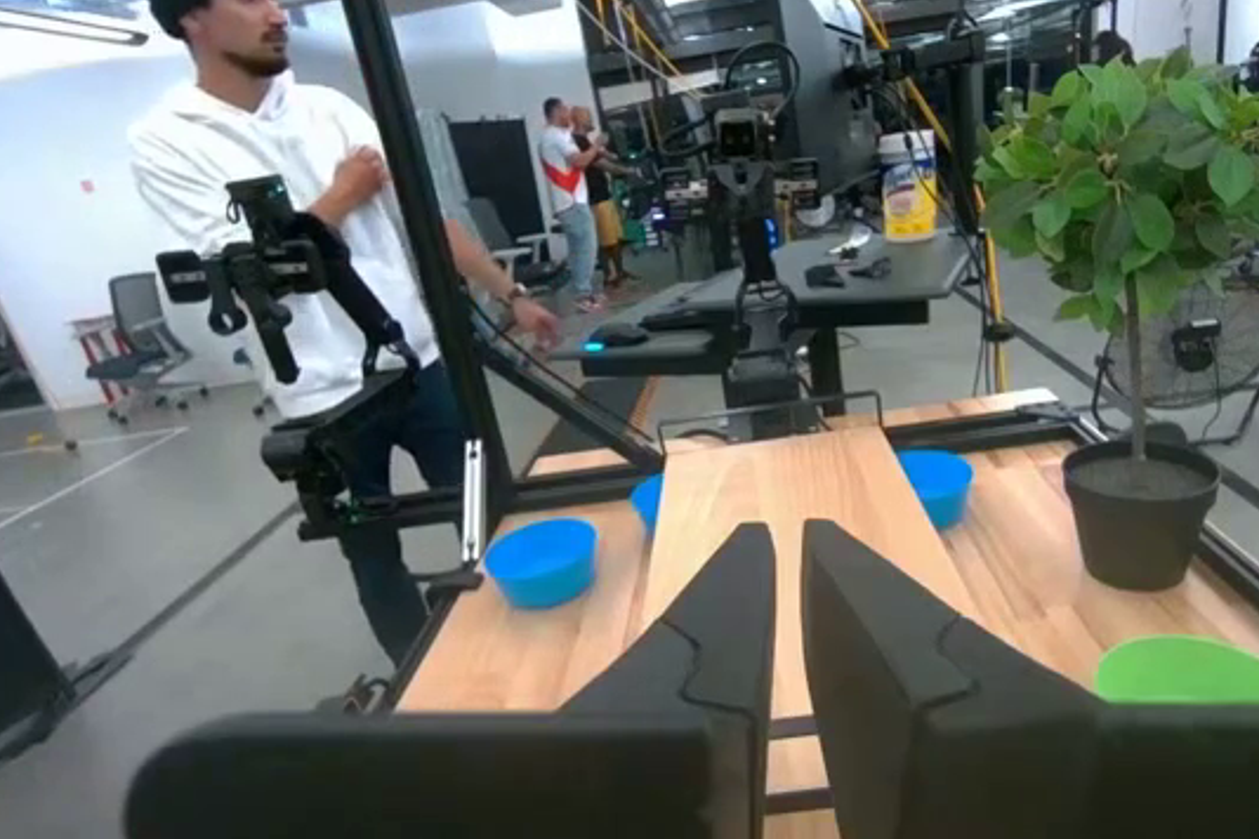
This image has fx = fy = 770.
To grab the green bowl located at (1163, 668), should the gripper move toward the left or right side of the image? -> right
Which half of a non-mirrored copy of this photo contains the part of the white shirt located at (236, 137), right or left? -> left
